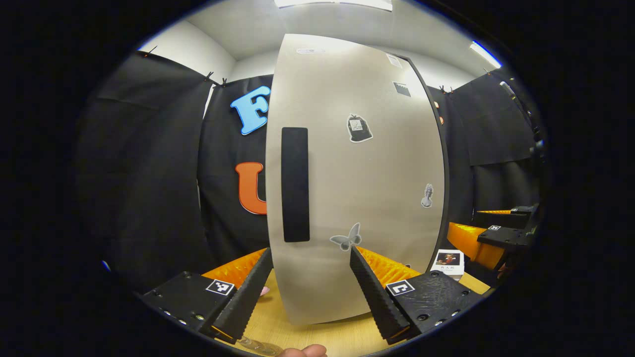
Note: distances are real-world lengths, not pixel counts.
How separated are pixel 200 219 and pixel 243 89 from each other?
1.01 metres

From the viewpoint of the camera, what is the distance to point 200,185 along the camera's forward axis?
2.481ft

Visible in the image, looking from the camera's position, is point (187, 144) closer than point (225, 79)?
Yes

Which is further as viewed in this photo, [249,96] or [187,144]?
[249,96]

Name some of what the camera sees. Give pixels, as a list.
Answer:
- light wooden table [297,332]
- cabinet door [367,198]
- small white card [449,262]

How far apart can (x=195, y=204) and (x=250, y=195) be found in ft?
1.18

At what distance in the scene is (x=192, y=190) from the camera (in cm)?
69.6

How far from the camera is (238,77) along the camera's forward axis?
914 millimetres

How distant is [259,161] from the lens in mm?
789

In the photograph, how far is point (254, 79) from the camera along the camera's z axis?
0.87 metres

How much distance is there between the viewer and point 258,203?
0.76 meters

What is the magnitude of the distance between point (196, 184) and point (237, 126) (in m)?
0.46

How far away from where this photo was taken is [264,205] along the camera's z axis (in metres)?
0.76

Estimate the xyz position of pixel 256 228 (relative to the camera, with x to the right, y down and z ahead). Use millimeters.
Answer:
(-312, 289, 762)

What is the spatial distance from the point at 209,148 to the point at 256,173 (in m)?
0.38

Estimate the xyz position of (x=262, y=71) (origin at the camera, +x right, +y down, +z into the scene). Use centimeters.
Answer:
(-41.7, -97.0, 91.7)

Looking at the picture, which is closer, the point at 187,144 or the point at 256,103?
the point at 187,144

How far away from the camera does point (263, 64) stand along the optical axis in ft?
3.05
